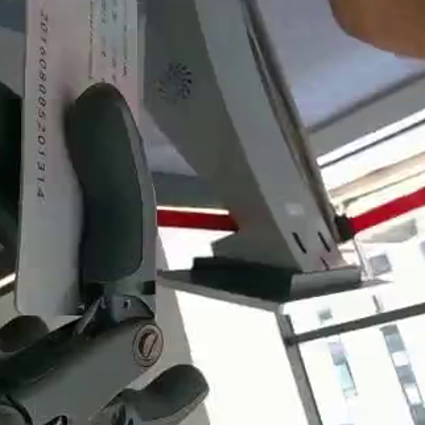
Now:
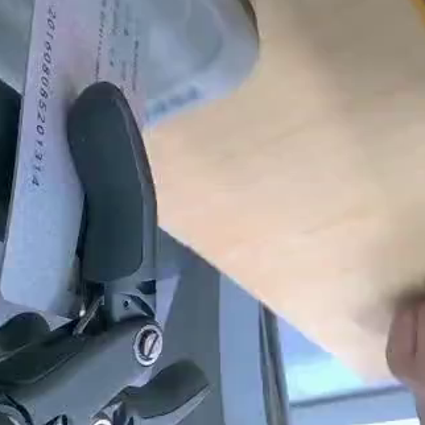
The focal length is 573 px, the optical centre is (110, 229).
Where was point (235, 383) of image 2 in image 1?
[231, 77]
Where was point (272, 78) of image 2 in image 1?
out of view
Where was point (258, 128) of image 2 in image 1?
out of view
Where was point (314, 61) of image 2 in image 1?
out of view
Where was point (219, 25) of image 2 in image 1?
out of view
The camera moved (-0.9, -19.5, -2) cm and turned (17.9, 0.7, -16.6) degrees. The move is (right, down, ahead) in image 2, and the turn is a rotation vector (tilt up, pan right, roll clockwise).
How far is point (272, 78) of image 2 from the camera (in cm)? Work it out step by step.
In image 1: out of view, so can't triangulate
Estimated depth ≈ 21.6 cm
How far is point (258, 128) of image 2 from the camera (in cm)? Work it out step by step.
In image 1: out of view, so can't triangulate
Estimated depth ≈ 24.1 cm
